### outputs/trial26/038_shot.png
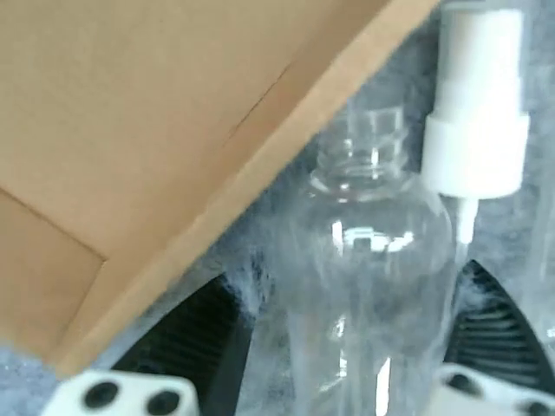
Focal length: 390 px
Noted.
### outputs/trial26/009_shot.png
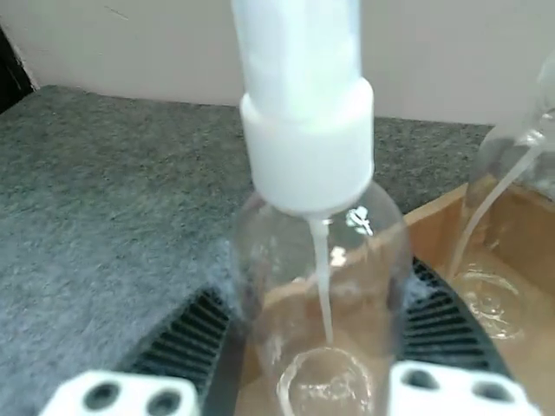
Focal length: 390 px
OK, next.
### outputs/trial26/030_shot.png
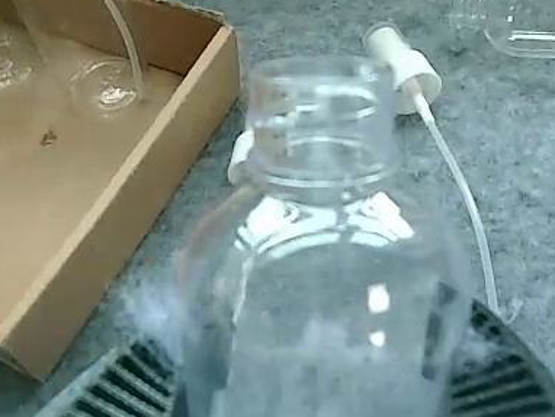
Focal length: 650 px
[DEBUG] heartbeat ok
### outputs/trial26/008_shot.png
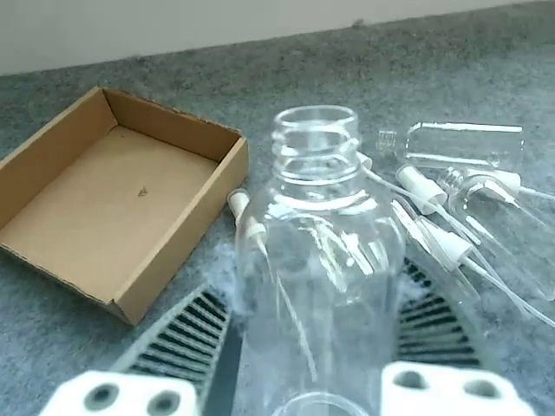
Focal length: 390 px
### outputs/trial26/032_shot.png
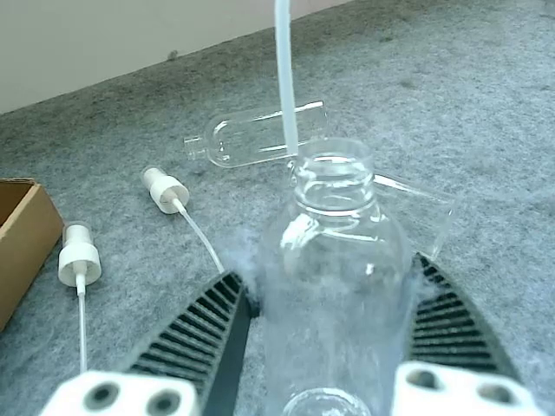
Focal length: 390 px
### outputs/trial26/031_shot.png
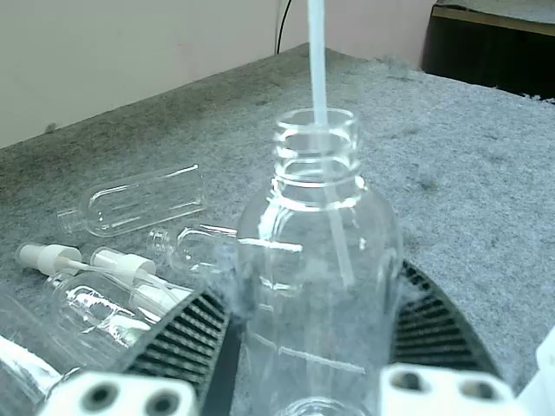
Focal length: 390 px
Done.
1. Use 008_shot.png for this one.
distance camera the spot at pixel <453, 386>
7.4 centimetres
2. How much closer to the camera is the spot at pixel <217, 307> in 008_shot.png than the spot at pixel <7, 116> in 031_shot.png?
30.6 centimetres
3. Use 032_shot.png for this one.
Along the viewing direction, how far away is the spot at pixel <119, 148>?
34.1 centimetres
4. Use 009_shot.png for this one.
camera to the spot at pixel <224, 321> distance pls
10.0 centimetres
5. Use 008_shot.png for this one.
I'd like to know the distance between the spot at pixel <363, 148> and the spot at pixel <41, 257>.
27.5 centimetres
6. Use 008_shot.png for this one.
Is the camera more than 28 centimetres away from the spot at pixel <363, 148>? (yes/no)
yes
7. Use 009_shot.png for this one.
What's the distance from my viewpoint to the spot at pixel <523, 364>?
15.5 centimetres
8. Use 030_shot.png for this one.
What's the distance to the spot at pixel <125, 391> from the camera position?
10.4 centimetres
